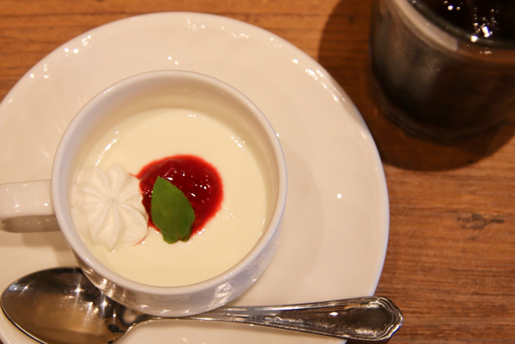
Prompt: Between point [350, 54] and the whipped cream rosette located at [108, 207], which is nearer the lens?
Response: whipped cream rosette located at [108, 207]

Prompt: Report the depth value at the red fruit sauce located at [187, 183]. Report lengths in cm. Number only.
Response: 23.5

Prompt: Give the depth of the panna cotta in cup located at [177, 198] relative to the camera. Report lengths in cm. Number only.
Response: 22.6

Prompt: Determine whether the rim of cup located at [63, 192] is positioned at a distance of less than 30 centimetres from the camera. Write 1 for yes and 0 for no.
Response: 1

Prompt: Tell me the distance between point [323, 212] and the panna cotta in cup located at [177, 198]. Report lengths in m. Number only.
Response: 0.056

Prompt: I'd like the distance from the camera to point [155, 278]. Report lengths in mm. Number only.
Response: 225

